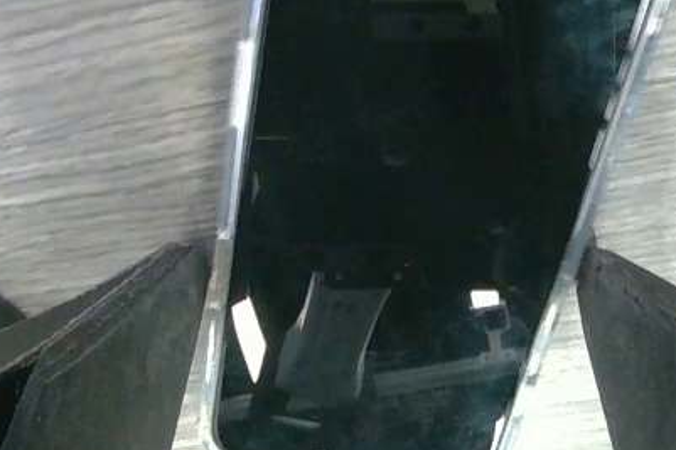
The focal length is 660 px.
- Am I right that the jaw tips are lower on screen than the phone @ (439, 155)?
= yes
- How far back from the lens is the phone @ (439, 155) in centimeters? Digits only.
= 13.6
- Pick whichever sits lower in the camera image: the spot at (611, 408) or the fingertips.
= the spot at (611, 408)
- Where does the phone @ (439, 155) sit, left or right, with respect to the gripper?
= right
